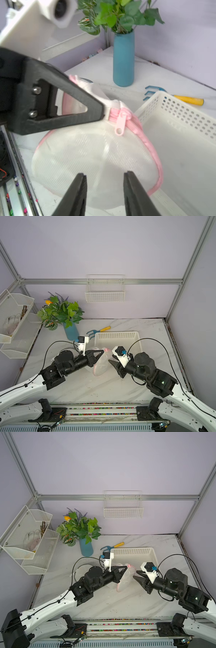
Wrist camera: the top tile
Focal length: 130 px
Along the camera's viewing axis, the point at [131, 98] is 55.1 cm out.
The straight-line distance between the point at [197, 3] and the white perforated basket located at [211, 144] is 43.8 cm.
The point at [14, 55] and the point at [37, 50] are 4.4 cm apart.
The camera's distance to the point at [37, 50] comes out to 13.9 cm.
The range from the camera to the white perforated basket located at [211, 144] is 40.3 cm.
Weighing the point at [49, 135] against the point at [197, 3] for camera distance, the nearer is the point at [49, 135].
